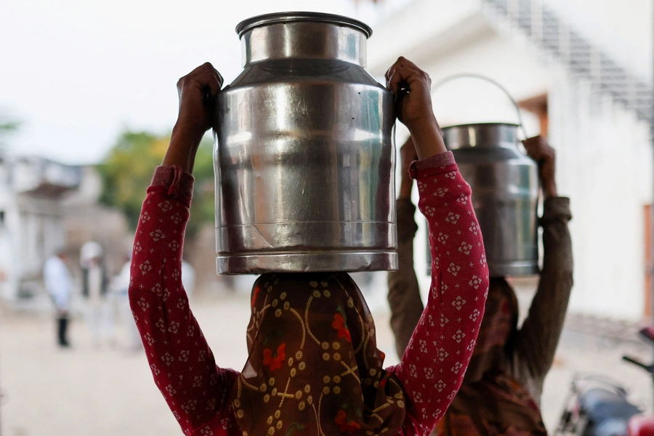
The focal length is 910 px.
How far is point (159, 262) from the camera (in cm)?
159.4
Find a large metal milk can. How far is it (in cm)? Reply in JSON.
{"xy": [304, 152], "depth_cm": 156.9}
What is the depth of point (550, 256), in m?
2.09
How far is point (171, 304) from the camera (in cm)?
160.6
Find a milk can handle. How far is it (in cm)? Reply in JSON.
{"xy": [487, 80], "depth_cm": 227.6}
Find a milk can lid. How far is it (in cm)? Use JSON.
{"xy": [300, 17], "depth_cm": 162.7}
